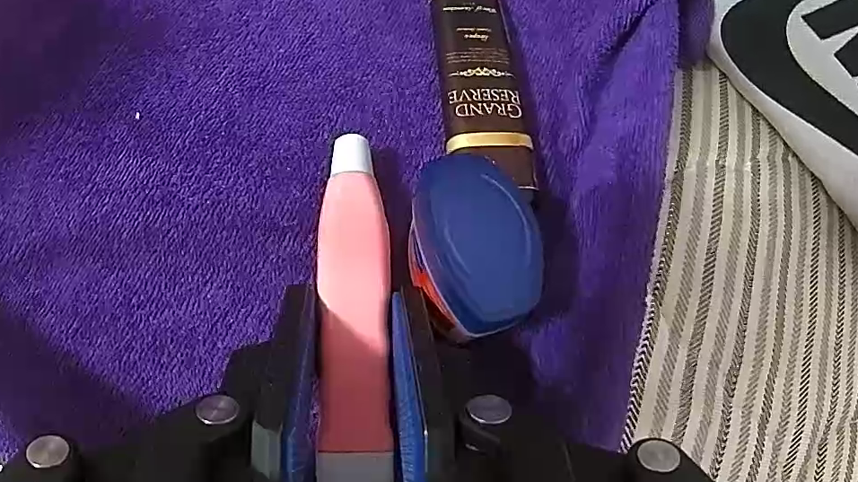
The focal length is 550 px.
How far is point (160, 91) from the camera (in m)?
0.156
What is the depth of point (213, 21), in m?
0.170
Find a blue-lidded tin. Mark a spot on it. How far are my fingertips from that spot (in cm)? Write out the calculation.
Where the fingertips would meet: at (359, 314), depth ≈ 12.9 cm
Blue-lidded tin: at (477, 249), depth ≈ 10.0 cm
Ahead = object depth − fingertip depth = 10.0 − 12.9 = -2.9 cm
Right of the fingertips ≈ 2.2 cm
Down from the fingertips ≈ -2.0 cm
Distance = √(ahead² + right² + down²) = √((-2.9)² + 2.2² + (-2.0)²) = 4.2 cm
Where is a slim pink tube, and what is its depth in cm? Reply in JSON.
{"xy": [354, 299], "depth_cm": 11.5}
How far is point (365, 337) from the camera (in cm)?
11.2
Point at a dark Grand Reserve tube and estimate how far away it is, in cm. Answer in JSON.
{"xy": [482, 79], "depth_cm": 14.8}
